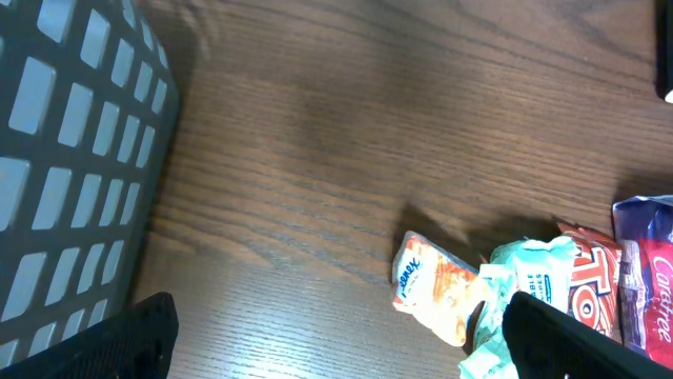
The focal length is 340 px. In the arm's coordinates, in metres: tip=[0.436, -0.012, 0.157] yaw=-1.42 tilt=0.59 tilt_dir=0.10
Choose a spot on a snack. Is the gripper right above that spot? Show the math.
Snack: pixel (440, 288)
Where the gripper would land: (329, 264)
Error right in the image ≈ 0.070 m
Error up in the image ≈ -0.012 m
Image right, in the arm's axes = (cos(yaw), sin(yaw)) = (cos(-1.42), sin(-1.42)) = (0.150, -0.989)
Image up, in the arm's axes = (-sin(yaw), cos(yaw)) = (0.989, 0.150)
Move = error right × image right + error up × image up = 0.070 × (0.150, -0.989) + (-0.012) × (0.989, 0.150) = (-0.001, -0.071) m
Target = tip + move = (0.436, -0.012) + (-0.001, -0.071) = (0.435, -0.083) m
Length of the move = √((-0.001)² + (-0.071)²) = 0.071 m
Lined up (within 0.02 m)? 0.071 ≥ 0.02, so no
